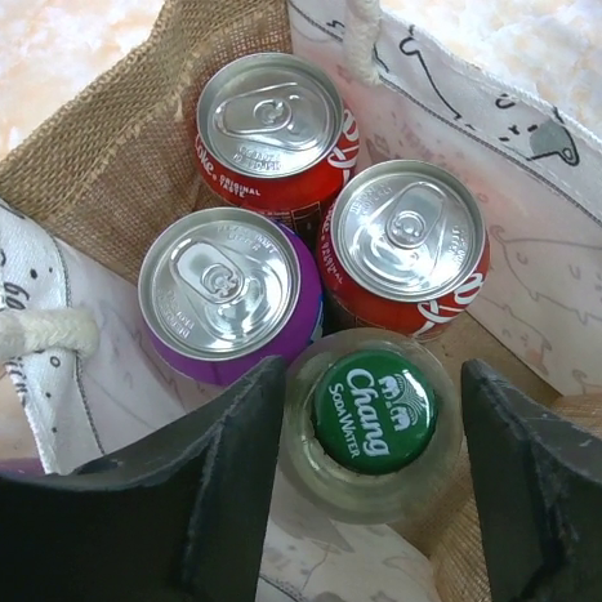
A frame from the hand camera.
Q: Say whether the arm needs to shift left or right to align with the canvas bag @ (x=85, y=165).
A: left
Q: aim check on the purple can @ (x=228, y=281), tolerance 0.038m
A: no
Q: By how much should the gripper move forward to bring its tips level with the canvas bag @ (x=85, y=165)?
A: 0.060m
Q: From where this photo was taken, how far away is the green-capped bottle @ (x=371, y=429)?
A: 0.135m
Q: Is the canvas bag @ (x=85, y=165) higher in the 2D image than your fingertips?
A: yes
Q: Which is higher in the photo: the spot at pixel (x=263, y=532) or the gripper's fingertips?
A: the gripper's fingertips
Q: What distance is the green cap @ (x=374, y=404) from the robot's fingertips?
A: 0.016m
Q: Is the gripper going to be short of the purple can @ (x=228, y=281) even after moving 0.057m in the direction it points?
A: no
